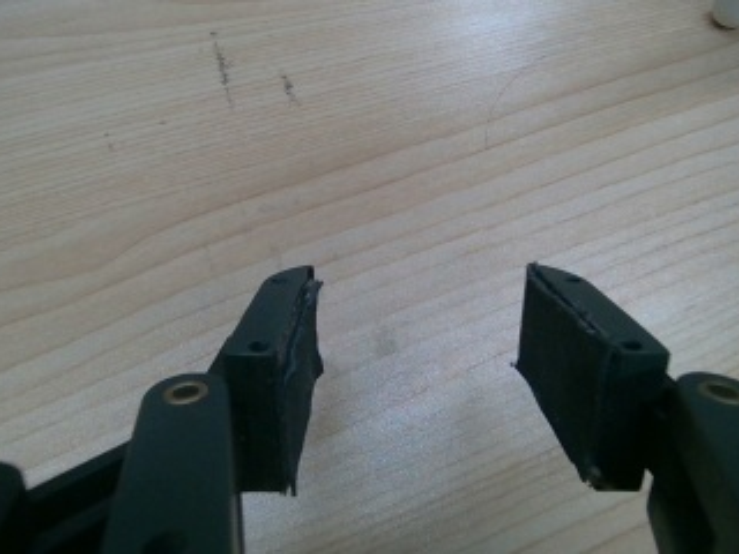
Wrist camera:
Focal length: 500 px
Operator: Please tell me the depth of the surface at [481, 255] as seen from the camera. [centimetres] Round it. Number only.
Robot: 15
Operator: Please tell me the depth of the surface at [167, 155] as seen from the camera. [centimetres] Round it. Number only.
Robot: 16
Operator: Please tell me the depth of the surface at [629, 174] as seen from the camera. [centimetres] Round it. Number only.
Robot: 16
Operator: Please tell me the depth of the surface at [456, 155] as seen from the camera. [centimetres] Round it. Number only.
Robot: 16
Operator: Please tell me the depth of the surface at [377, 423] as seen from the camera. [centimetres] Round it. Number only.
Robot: 13
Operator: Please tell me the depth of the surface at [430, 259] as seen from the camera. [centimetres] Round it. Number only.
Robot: 15
